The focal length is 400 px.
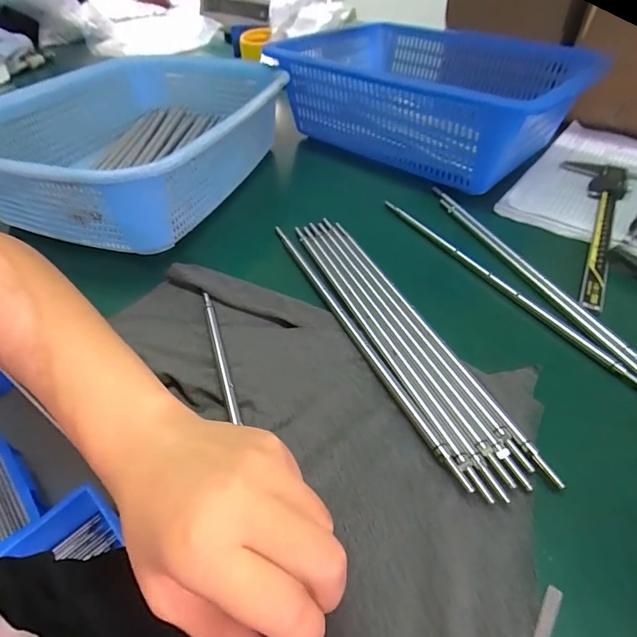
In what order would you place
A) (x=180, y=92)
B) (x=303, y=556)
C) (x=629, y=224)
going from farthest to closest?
(x=180, y=92) → (x=629, y=224) → (x=303, y=556)

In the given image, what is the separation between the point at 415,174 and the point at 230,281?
27.0 cm

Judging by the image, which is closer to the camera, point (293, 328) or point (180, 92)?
point (293, 328)

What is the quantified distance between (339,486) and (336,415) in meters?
0.041

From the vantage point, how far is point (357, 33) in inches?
22.02

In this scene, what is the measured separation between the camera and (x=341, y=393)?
0.254m

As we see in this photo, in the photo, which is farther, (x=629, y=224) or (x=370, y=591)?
(x=629, y=224)

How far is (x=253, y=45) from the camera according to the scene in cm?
69.9

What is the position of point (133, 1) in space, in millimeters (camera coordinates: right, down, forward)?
(-366, -626, 780)

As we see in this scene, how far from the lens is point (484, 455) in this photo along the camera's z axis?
0.719 ft

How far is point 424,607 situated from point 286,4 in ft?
2.908

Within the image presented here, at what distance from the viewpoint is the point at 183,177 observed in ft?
1.055

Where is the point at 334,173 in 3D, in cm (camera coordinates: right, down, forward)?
(2.1, -18.6, 50.5)

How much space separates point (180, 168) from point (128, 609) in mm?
364

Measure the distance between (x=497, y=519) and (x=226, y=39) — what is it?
0.895 m

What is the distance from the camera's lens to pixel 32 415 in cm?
98.1

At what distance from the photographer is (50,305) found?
222mm

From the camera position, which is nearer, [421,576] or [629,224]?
[421,576]

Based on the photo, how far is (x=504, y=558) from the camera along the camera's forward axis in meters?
0.190

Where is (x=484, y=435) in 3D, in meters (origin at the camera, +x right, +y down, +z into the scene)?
(0.095, 0.067, 0.227)

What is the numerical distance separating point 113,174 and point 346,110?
0.321 meters

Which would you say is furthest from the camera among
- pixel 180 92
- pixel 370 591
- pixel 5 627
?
pixel 180 92

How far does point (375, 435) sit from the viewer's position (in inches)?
9.16
